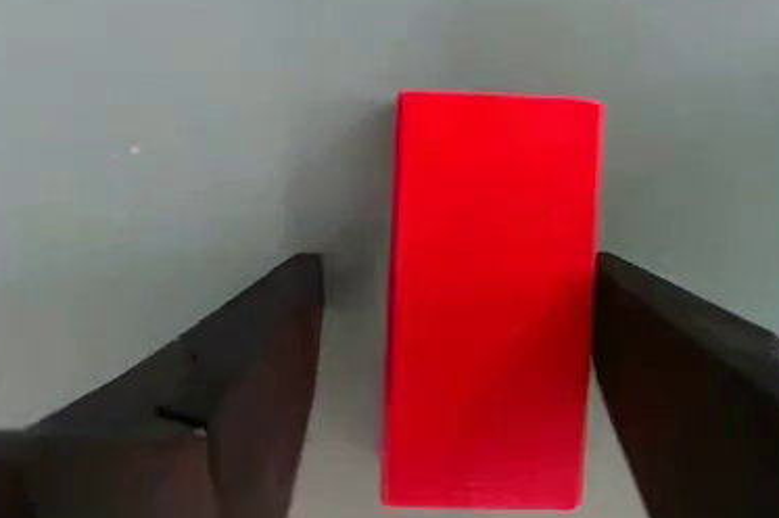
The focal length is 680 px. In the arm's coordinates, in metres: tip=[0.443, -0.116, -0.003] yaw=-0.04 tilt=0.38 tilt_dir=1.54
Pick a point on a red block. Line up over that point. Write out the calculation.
Red block: pixel (498, 151)
Where the gripper would land: (469, 291)
Error right in the picture ≈ 0.002 m
Error up in the picture ≈ 0.021 m
Picture right, in the arm's axes = (cos(yaw), sin(yaw)) = (cos(-0.04), sin(-0.04)) = (0.999, -0.040)
Picture up, in the arm's axes = (-sin(yaw), cos(yaw)) = (0.040, 0.999)
Move = error right · picture right + error up · picture up = 0.002 · (0.999, -0.040) + 0.021 · (0.040, 0.999) = (0.003, 0.021) m
Target = tip + move = (0.443, -0.116) + (0.003, 0.021) = (0.446, -0.095) m
Distance to move = √(0.003² + 0.021²) = 0.021 m
Lined up already (within 0.02 m)? 0.021 ≥ 0.02, so no
